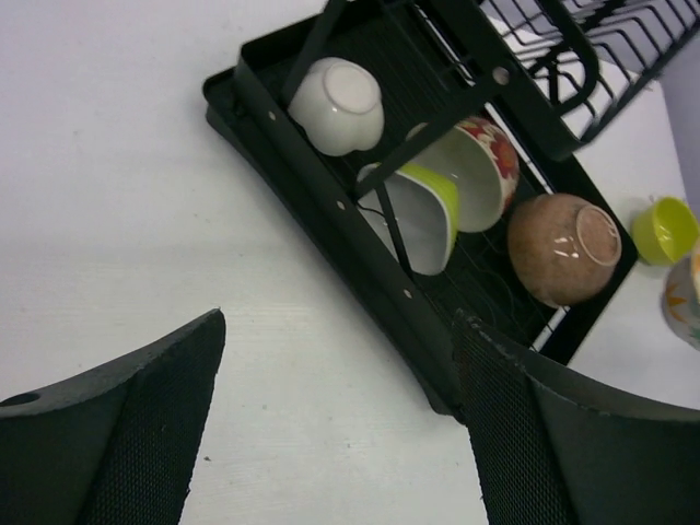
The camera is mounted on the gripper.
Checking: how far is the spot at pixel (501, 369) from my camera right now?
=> Approximately 4.2 in
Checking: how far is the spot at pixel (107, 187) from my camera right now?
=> Approximately 14.7 in
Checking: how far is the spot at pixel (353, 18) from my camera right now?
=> Approximately 17.9 in
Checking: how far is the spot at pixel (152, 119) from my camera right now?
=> Approximately 15.9 in
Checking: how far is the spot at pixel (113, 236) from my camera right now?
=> Approximately 14.5 in
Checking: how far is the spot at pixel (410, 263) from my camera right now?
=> Approximately 15.4 in
